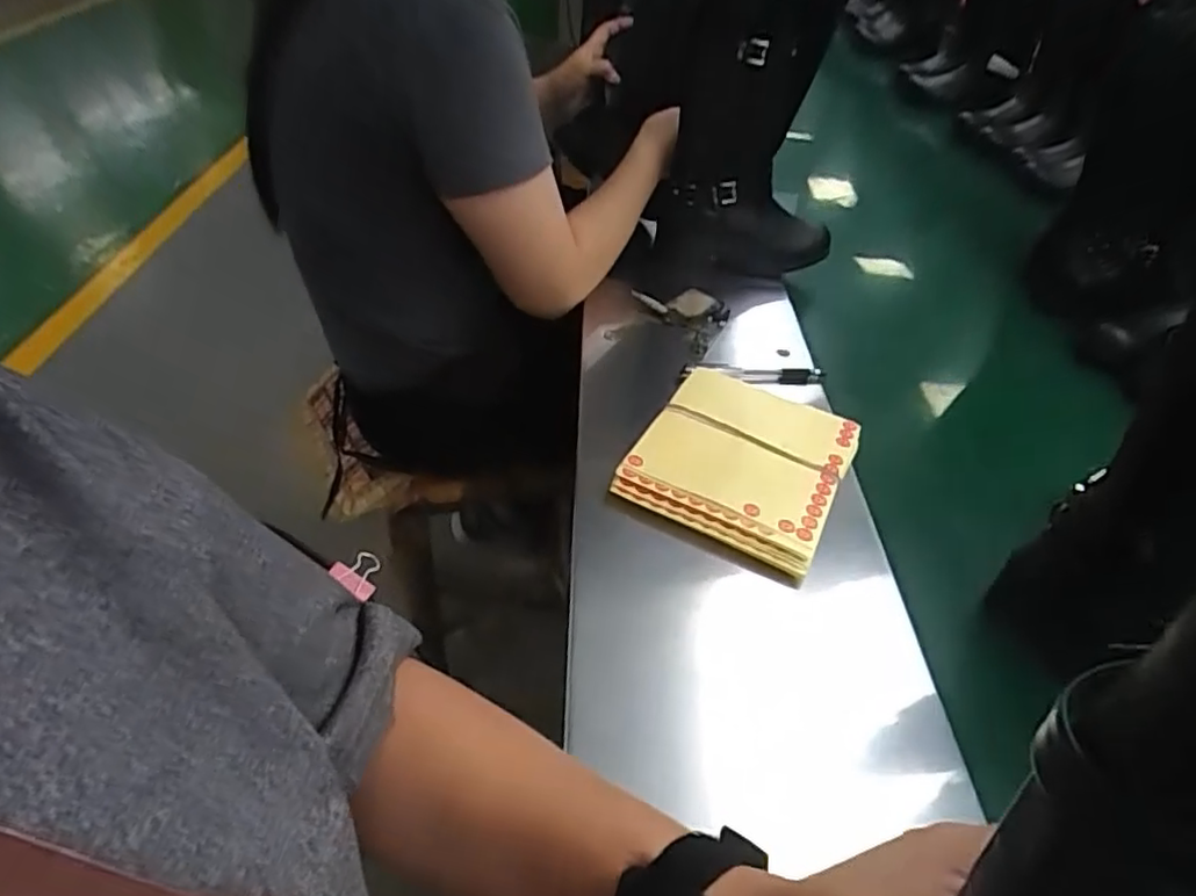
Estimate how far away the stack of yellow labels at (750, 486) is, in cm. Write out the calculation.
Edges: (652, 420), (833, 504)
Real span ≈ 16.6 cm
Span in the image = sqrt((833 - 652)^2 + (504 - 420)^2) = 200 px
Focal length ≈ 730 px
Distance = focal length * real span / span in the image = 730 * 16.6 / 200 = 60.6 cm
